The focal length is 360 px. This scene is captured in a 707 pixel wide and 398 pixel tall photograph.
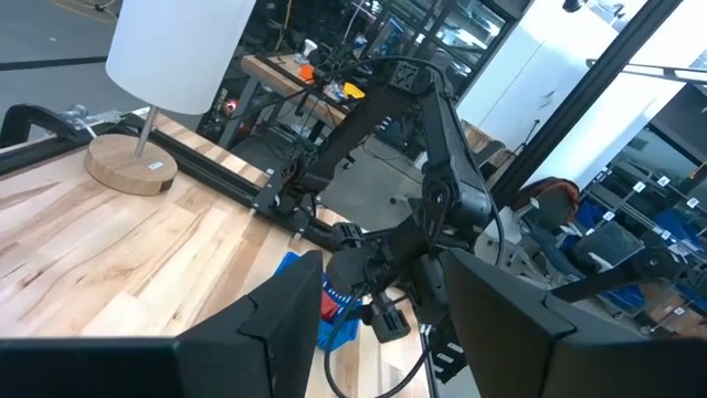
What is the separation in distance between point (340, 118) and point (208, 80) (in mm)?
1422

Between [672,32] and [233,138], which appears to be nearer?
[233,138]

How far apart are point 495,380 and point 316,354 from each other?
0.52 m

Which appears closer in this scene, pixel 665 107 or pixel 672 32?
pixel 672 32

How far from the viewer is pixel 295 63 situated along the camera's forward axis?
2411 millimetres

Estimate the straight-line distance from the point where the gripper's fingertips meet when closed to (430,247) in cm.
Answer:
30.8

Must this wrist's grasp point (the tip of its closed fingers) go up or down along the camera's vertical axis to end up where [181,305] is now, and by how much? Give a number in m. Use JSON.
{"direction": "down", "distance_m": 0.122}

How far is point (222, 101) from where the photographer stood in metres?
2.55

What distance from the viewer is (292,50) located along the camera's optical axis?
271.3cm

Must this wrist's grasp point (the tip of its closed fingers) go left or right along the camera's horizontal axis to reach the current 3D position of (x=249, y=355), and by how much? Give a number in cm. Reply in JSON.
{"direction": "left", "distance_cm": 2.5}

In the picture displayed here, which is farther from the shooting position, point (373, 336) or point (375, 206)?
point (375, 206)

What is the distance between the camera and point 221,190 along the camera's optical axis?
0.76m

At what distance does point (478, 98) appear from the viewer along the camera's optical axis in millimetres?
4131

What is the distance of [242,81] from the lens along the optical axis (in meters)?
2.67

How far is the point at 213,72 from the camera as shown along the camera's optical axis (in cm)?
56.2

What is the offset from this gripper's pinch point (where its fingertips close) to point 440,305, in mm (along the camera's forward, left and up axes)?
(282, -83, -93)

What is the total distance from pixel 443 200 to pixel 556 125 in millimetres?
429

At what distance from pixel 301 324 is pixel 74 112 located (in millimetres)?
758

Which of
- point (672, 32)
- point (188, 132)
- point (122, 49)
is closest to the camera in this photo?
point (122, 49)

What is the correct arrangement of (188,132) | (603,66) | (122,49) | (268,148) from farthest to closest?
1. (268,148)
2. (188,132)
3. (603,66)
4. (122,49)

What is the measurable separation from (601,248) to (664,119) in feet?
5.19

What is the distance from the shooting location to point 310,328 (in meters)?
0.09

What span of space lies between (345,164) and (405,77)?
3.60 meters

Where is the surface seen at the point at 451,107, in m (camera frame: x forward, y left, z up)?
(0.491, -0.131, 0.130)

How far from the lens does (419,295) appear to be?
1.347ft

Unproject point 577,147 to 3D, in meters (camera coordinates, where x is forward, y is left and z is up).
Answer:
(4.218, -2.631, 0.654)

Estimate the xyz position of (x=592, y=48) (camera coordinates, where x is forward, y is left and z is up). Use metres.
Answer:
(3.780, -2.531, 1.649)
